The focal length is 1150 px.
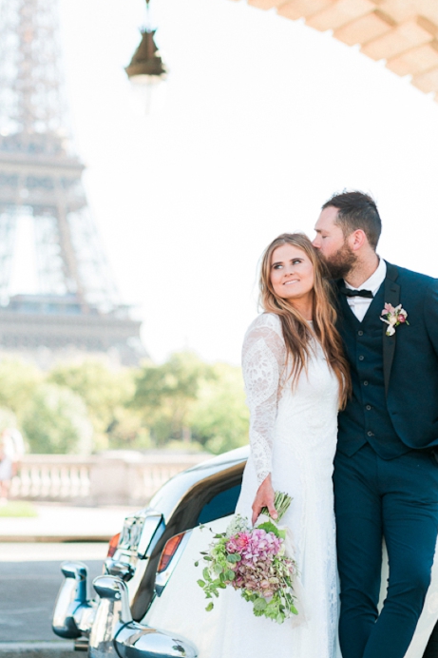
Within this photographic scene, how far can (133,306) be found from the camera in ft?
228

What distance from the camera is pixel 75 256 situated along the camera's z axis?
68.5 m

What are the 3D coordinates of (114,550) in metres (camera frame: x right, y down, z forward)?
(-0.40, 0.84, 4.35)

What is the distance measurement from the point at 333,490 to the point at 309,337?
0.51m

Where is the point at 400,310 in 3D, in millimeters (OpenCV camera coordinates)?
(586, -60, 3719)

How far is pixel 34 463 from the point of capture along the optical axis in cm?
2575

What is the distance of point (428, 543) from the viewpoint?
3595 millimetres

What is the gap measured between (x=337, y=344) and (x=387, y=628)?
0.92 metres

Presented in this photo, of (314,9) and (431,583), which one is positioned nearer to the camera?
(431,583)

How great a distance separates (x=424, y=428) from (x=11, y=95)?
71.1 metres

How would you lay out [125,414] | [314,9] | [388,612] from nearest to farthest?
[388,612] → [314,9] → [125,414]

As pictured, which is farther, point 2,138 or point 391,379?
point 2,138

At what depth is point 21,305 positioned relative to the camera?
71.2 meters

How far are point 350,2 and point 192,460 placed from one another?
730 inches

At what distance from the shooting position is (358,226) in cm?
386

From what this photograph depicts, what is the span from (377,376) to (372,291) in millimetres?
300

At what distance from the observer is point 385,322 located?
3745 mm

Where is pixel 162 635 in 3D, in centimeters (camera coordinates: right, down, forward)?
(-18, 99, 371)

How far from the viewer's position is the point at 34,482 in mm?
25217

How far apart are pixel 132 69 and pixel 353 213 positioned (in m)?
5.46

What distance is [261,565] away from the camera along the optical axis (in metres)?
3.54

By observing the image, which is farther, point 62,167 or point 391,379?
point 62,167

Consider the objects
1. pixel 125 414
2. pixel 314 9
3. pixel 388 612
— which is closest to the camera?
pixel 388 612
